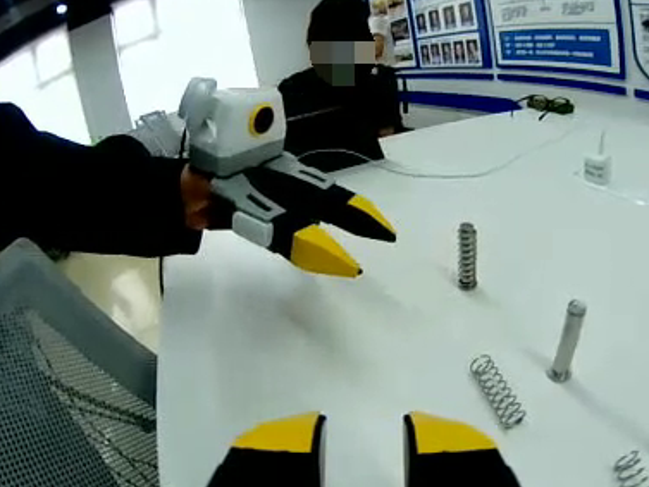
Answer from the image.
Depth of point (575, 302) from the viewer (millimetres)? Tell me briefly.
Looking through the camera, point (575, 302) is about 162 millimetres away.
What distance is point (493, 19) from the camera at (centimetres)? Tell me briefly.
From the viewpoint of this photo, point (493, 19) is 221.8 centimetres away.
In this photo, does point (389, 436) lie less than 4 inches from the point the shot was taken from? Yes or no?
No.
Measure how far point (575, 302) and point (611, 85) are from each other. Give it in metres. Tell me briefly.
Measured in 3D, the distance from point (575, 302) to point (611, 85) is 2.324 metres.
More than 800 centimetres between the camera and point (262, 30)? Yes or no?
No.
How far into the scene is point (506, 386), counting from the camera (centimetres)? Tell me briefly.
Point (506, 386) lies at roughly 18.2 centimetres from the camera.
